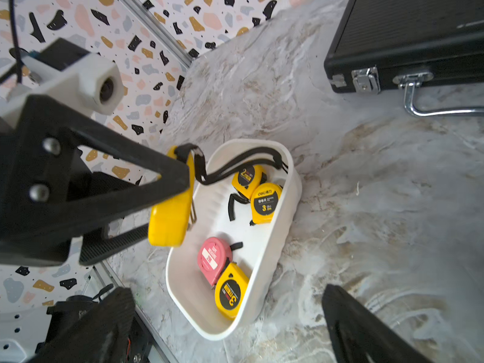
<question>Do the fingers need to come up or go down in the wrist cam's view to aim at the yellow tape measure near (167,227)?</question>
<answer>It has to go up to point at the yellow tape measure near (167,227).</answer>
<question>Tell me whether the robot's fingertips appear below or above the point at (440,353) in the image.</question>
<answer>The robot's fingertips appear above the point at (440,353) in the image.</answer>
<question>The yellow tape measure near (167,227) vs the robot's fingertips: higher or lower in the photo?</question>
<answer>The yellow tape measure near (167,227) is higher in the photo.</answer>
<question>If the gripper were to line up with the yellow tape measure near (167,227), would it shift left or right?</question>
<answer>Hmm, left.</answer>
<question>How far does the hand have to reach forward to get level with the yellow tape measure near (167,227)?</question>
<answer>About 0.029 m.</answer>
